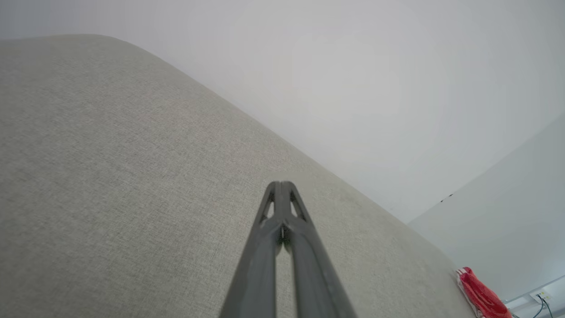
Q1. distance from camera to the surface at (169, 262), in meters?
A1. I'd say 0.178 m.

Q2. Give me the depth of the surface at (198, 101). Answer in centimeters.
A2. 37.1 cm or so.

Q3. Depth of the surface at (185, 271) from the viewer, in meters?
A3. Maybe 0.180 m.

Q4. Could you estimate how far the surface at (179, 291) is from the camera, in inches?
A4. I'd estimate 6.7 in.

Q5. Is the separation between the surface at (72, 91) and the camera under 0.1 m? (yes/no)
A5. no

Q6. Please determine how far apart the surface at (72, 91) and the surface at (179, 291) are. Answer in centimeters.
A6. The distance is about 26.1 cm.

